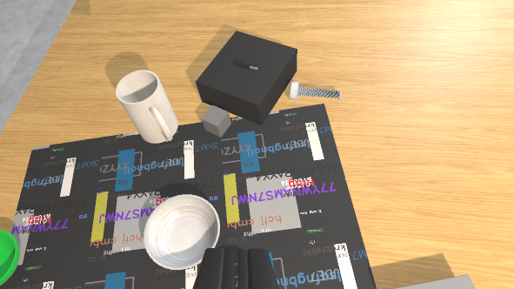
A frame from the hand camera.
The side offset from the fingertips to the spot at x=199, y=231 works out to 57 millimeters to the left.
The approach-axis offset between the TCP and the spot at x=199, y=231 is 380 millimeters.
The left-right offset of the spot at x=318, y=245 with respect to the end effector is 109 millimeters to the right.
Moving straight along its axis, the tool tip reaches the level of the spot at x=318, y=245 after 349 millimeters.
